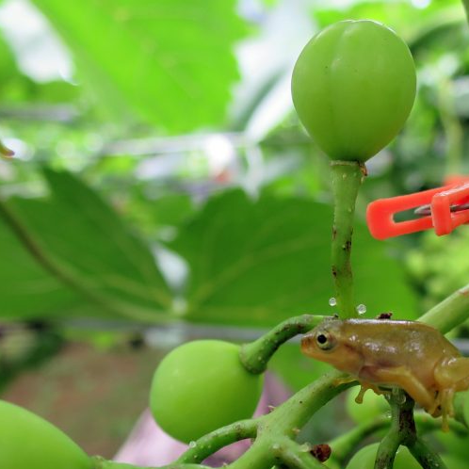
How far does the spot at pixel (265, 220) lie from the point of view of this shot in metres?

Approximately 0.267 m.

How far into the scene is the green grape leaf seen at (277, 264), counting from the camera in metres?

Approximately 0.271 m.

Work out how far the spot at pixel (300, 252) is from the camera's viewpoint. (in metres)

Approximately 0.266 m.

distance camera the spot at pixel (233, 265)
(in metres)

Approximately 0.278 m.

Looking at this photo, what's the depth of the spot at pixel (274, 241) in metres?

Approximately 0.268 m.

